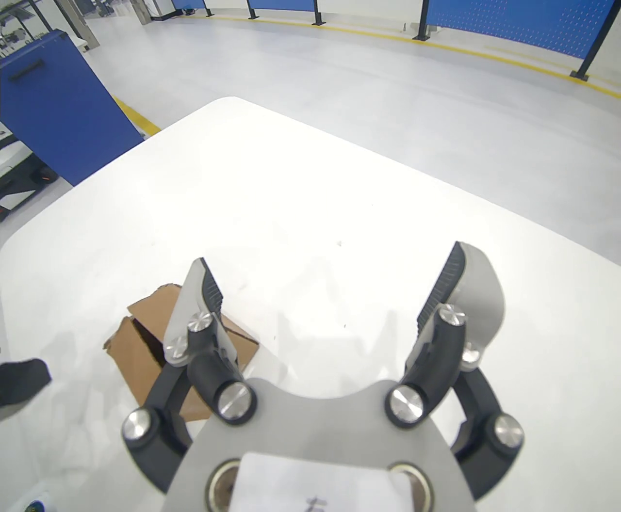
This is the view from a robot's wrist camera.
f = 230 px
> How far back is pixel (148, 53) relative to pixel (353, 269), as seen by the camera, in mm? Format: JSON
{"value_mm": 2925}
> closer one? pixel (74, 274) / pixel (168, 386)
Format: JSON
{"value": "pixel (168, 386)"}
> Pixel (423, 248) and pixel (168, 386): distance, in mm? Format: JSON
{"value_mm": 292}
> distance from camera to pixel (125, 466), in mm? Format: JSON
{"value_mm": 197}
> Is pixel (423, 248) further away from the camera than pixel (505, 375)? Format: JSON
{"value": true}
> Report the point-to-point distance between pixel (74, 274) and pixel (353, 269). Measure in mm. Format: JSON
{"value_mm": 416}
